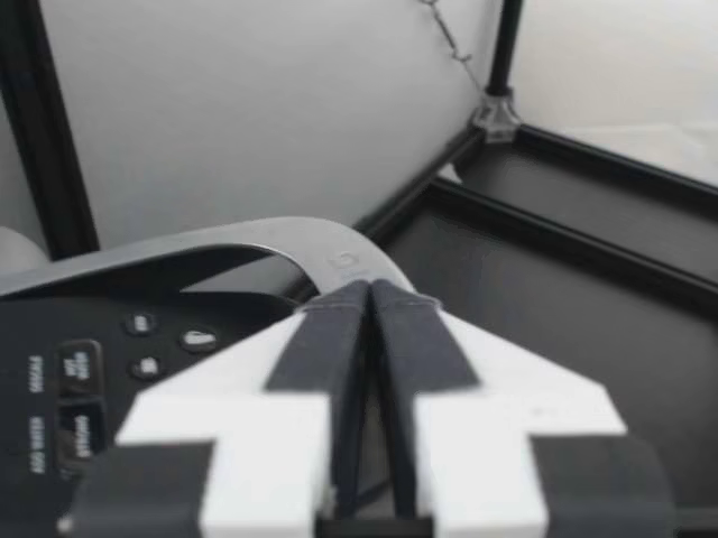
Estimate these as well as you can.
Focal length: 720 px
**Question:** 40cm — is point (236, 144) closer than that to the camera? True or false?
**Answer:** False

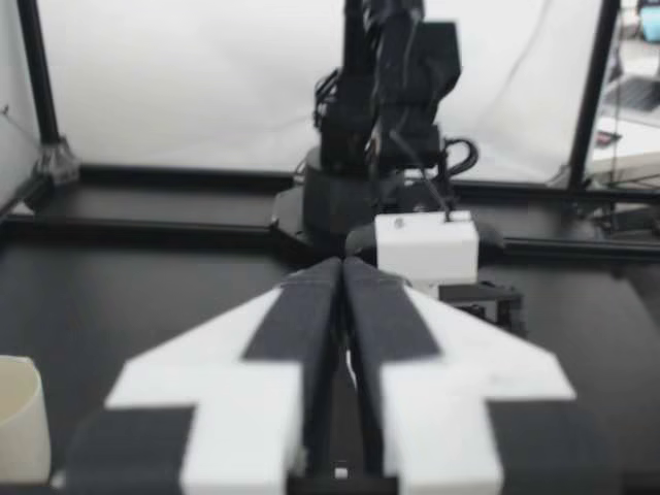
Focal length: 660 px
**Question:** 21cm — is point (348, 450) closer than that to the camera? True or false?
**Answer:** False

